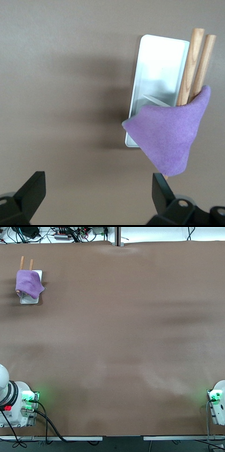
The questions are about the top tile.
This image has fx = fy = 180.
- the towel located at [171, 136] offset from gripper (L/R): Right by 10.4 cm
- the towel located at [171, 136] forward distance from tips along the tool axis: 12.1 cm
